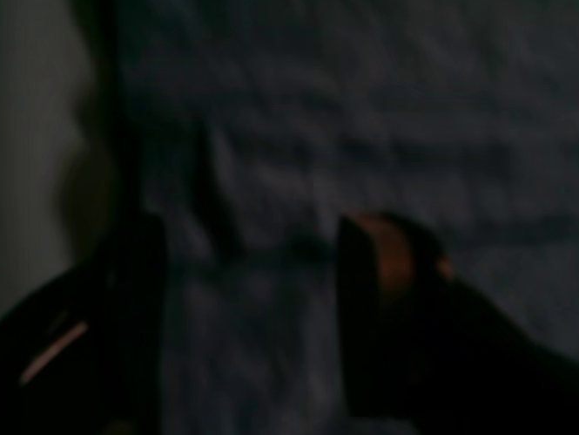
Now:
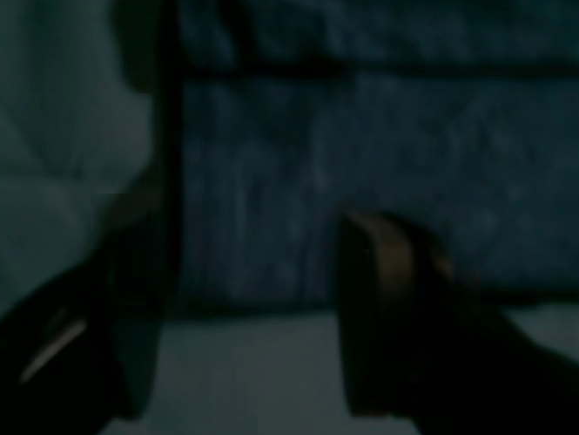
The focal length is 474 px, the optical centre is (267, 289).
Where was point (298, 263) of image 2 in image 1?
out of view
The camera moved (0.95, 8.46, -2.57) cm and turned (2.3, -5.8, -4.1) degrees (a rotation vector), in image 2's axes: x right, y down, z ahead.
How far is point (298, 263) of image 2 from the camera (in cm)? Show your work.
Match in image 1: out of view, so can't triangulate
Estimated depth ≈ 19.2 cm
